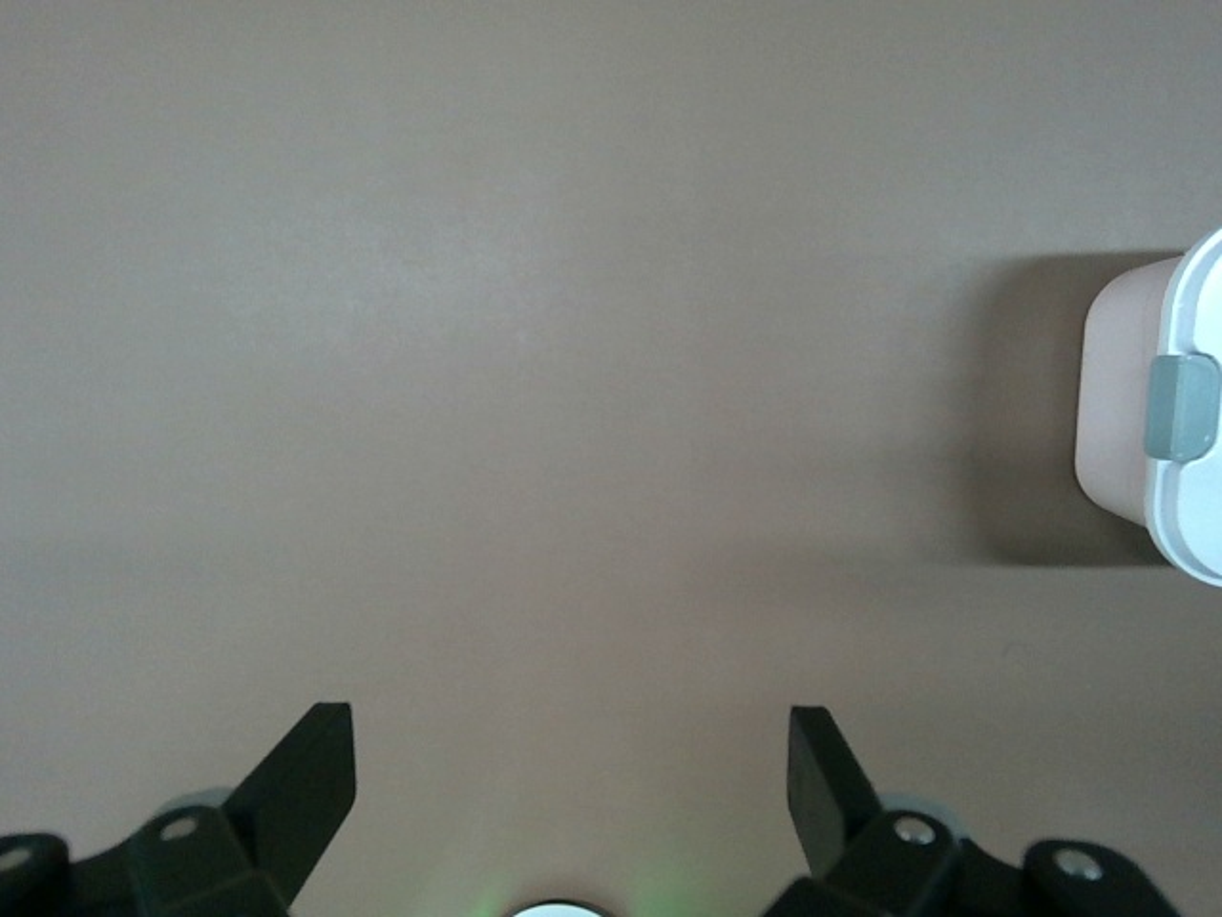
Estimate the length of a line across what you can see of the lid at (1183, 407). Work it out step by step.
True size ~ 19.7 cm
Opposite edges: (1183, 256), (1183, 570)
Size in the image = 570 - 256 = 314 px
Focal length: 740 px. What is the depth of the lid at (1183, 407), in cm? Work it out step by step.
Distance from the camera = focal length * true size / size in the image = 740 * 19.7 / 314 = 46.4 cm
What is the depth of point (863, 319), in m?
0.60
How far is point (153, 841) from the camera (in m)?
0.10
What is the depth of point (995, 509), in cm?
62.3
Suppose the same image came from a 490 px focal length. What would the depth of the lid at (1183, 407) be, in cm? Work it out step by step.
Distance from the camera = focal length * true size / size in the image = 490 * 19.7 / 314 = 30.7 cm
